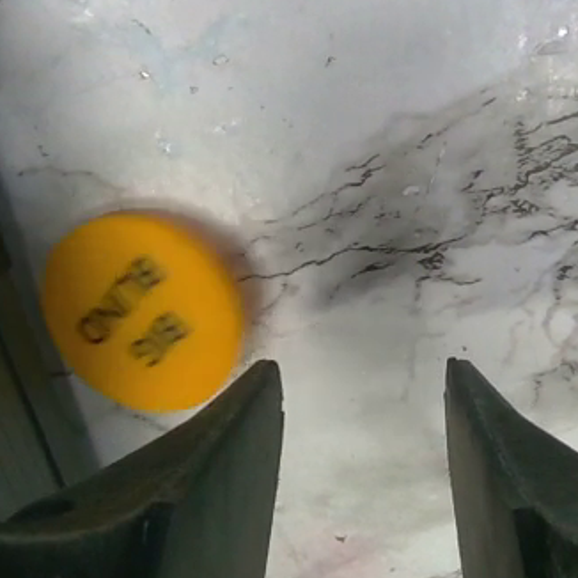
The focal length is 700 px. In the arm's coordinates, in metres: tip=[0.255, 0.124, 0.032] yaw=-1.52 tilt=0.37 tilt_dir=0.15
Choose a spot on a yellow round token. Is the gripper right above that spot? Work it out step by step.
Yellow round token: at (142, 311)
Spot straight below the gripper: (371, 325)
Error right in the picture ≈ -0.051 m
Error up in the picture ≈ 0.010 m
Picture right, in the arm's axes = (cos(yaw), sin(yaw)) = (cos(-1.52), sin(-1.52)) = (0.051, -0.999)
Picture up, in the arm's axes = (-sin(yaw), cos(yaw)) = (0.999, 0.051)
Move = error right × picture right + error up × picture up = -0.051 × (0.051, -0.999) + 0.010 × (0.999, 0.051) = (0.007, 0.051) m
New position = tip + move = (0.255, 0.124) + (0.007, 0.051) = (0.262, 0.175) m
Length of the move = √(0.007² + 0.051²) = 0.051 m
Lined up (within 0.02 m)? 0.051 ≥ 0.02, so no
